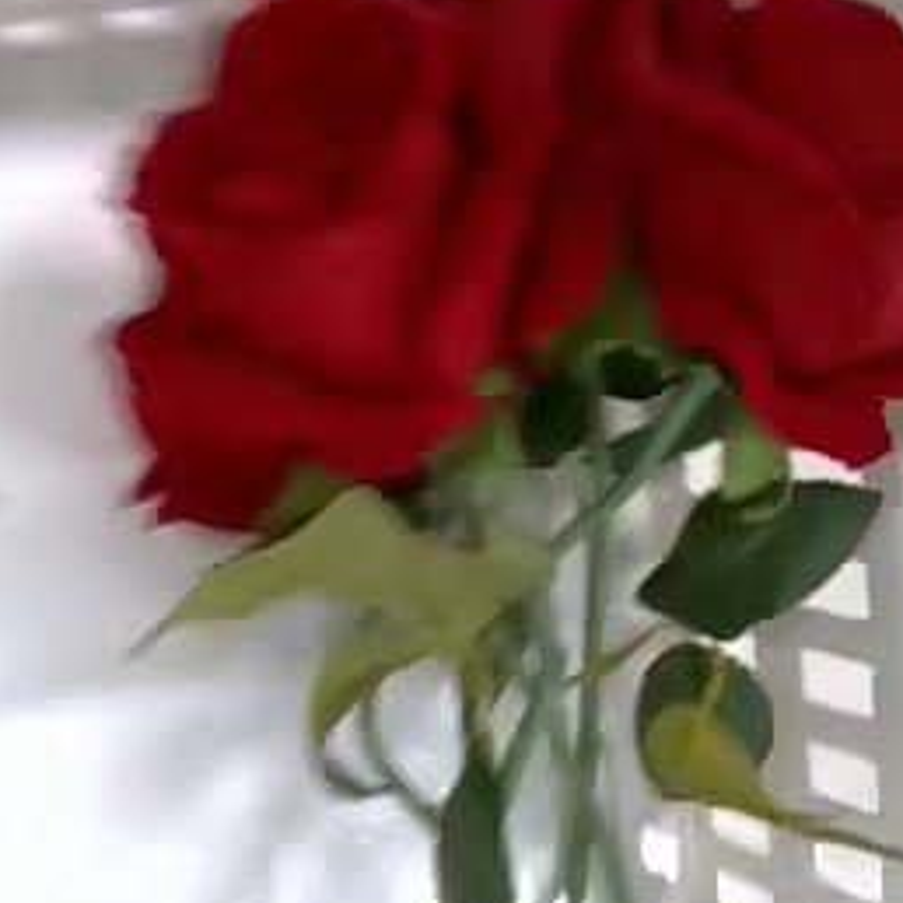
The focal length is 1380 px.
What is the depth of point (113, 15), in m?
0.306
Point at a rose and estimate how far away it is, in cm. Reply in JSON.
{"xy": [803, 194], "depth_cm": 22.5}
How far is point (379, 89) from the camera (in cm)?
22.3
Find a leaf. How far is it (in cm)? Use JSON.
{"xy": [722, 568], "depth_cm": 28.3}
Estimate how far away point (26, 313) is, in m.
0.315
